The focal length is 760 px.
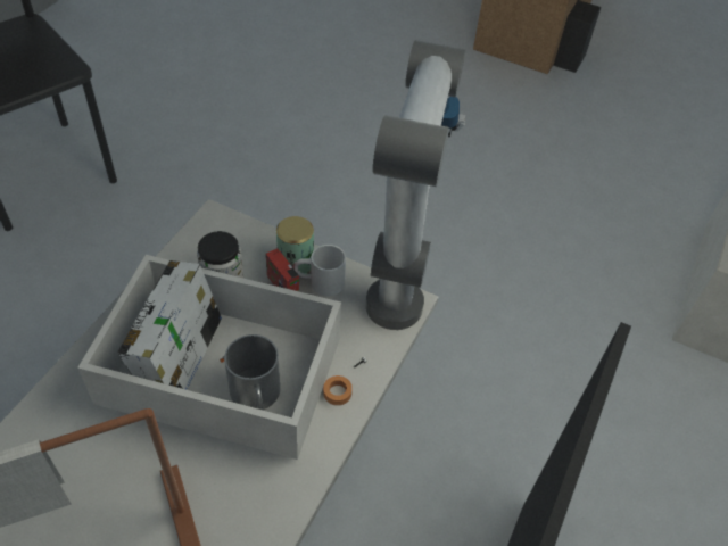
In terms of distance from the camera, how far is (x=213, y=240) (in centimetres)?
145.7

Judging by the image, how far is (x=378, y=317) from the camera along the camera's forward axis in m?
1.480

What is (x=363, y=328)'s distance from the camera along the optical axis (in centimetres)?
149.6

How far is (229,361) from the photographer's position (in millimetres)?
1338

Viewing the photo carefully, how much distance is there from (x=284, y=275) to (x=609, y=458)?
1169mm

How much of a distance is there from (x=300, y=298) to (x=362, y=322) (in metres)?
0.170

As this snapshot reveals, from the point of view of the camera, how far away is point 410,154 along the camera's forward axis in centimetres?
107.9

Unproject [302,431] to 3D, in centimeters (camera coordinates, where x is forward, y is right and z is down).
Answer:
(128.7, -10.4, 26.7)

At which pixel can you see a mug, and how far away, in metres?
(325,278), 1.497 metres

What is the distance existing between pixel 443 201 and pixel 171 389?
65.04 inches

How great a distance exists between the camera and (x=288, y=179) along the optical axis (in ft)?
9.044

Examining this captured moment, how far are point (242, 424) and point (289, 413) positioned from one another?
0.392ft

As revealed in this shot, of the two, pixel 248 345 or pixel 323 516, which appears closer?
pixel 248 345

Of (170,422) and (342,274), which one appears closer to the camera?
(170,422)

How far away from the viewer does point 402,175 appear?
3.626 feet

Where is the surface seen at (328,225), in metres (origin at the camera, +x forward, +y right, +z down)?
(2.622, -0.123, -0.162)

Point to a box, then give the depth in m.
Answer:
(281, 271), 1.481 m

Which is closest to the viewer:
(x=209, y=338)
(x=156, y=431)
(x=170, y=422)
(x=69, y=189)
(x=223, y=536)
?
(x=156, y=431)

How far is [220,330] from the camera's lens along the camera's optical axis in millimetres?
1471
